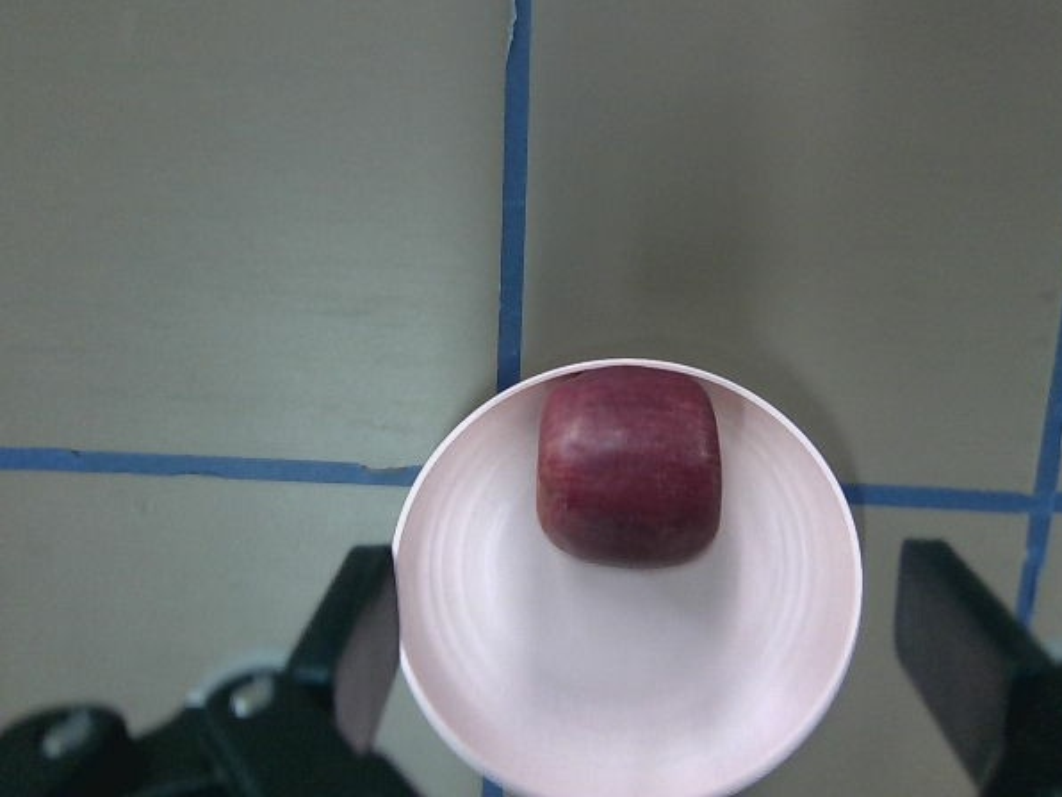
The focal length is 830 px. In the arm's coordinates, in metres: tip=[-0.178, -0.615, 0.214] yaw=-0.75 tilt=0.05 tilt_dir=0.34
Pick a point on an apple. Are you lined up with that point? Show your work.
Apple: pixel (628, 432)
Going straight down, the gripper lands at: (617, 415)
Offset right in the picture ≈ 0.003 m
Offset up in the picture ≈ -0.006 m
Picture right, in the arm's axes = (cos(yaw), sin(yaw)) = (cos(-0.75), sin(-0.75)) = (0.732, -0.682)
Picture up, in the arm's axes = (-sin(yaw), cos(yaw)) = (0.682, 0.732)
Move = offset right × picture right + offset up × picture up = 0.003 × (0.732, -0.682) + (-0.006) × (0.682, 0.732) = (-0.002, -0.006) m
New position = tip + move = (-0.178, -0.615) + (-0.002, -0.006) = (-0.180, -0.621) m
Length of the move = √((-0.002)² + (-0.006)²) = 0.006 m
Lined up (within 0.02 m)? 0.006 < 0.02, so yes
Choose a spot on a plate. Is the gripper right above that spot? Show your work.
Plate: pixel (572, 676)
Going straight down, the gripper lands at: (617, 415)
Offset right in the picture ≈ -0.020 m
Offset up in the picture ≈ -0.136 m
Picture right, in the arm's axes = (cos(yaw), sin(yaw)) = (cos(-0.75), sin(-0.75)) = (0.732, -0.682)
Picture up, in the arm's axes = (-sin(yaw), cos(yaw)) = (0.682, 0.732)
Move = offset right × picture right + offset up × picture up = -0.020 × (0.732, -0.682) + (-0.136) × (0.682, 0.732) = (-0.107, -0.086) m
New position = tip + move = (-0.178, -0.615) + (-0.107, -0.086) = (-0.285, -0.701) m
Length of the move = √((-0.107)² + (-0.086)²) = 0.137 m
Lined up (within 0.02 m)? 0.137 ≥ 0.02, so no
